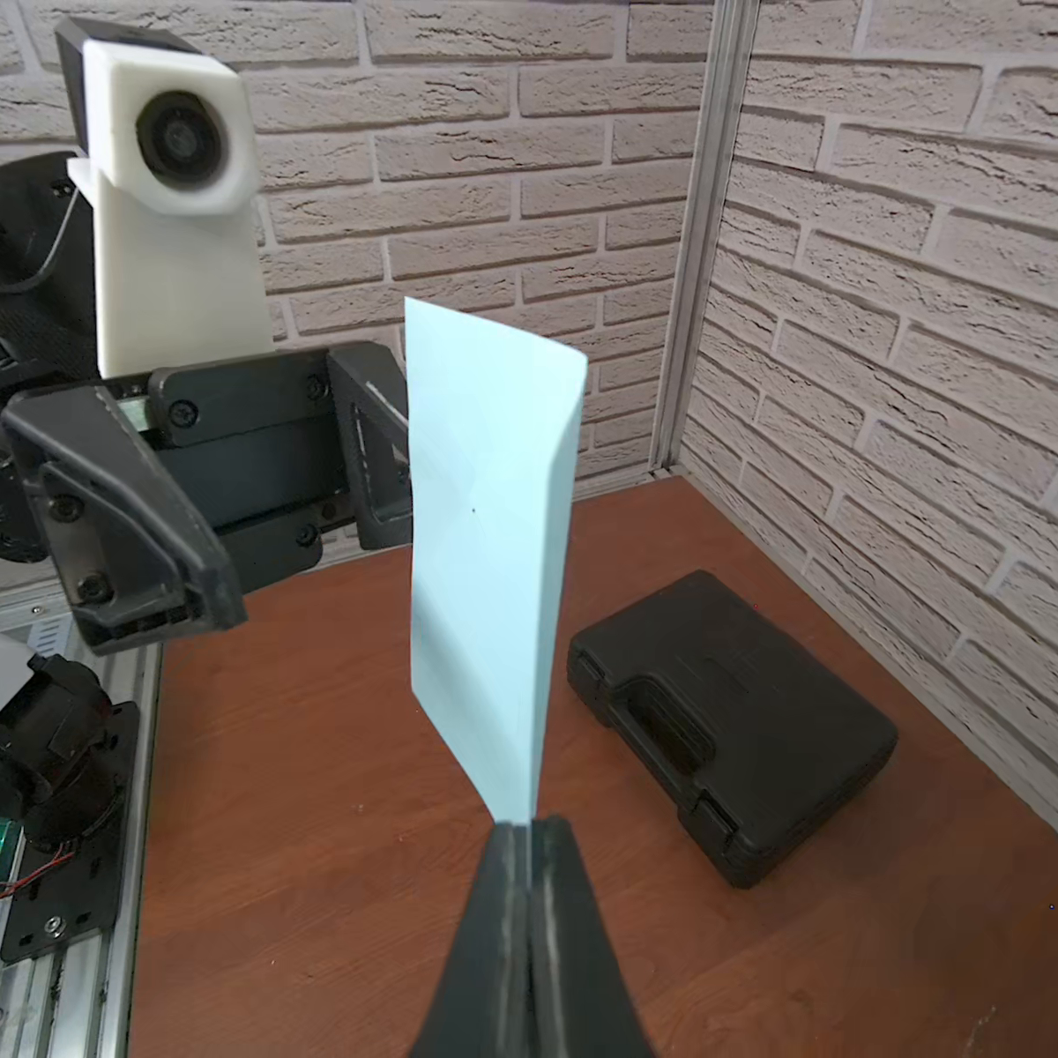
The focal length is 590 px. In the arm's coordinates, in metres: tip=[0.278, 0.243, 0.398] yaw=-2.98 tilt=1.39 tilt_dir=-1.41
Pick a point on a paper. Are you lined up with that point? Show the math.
Paper: at (493, 380)
Spot straight below the gripper: below the picture
Error right in the picture ≈ -0.008 m
Error up in the picture ≈ 0.042 m
Picture right, in the arm's axes = (cos(yaw), sin(yaw)) = (cos(-2.98), sin(-2.98)) = (-0.987, -0.161)
Picture up, in the arm's axes = (-sin(yaw), cos(yaw)) = (0.161, -0.987)
Move = error right × picture right + error up × picture up = -0.008 × (-0.987, -0.161) + 0.042 × (0.161, -0.987) = (0.015, -0.040) m
New position = tip + move = (0.278, 0.243) + (0.015, -0.040) = (0.293, 0.203) m
Length of the move = √(0.015² + (-0.040)²) = 0.043 m
Lined up (within 0.02 m)? 0.043 ≥ 0.02, so no
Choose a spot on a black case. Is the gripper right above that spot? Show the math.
Black case: at (746, 725)
Spot straight below the gripper: below the picture
Error right in the picture ≈ 0.178 m
Error up in the picture ≈ 0.258 m
Picture right, in the arm's axes = (cos(yaw), sin(yaw)) = (cos(-2.98), sin(-2.98)) = (-0.987, -0.161)
Picture up, in the arm's axes = (-sin(yaw), cos(yaw)) = (0.161, -0.987)
Move = error right × picture right + error up × picture up = 0.178 × (-0.987, -0.161) + 0.258 × (0.161, -0.987) = (-0.134, -0.283) m
New position = tip + move = (0.278, 0.243) + (-0.134, -0.283) = (0.144, -0.040) m
Length of the move = √((-0.134)² + (-0.283)²) = 0.313 m
Lined up (within 0.02 m)? 0.313 ≥ 0.02, so no
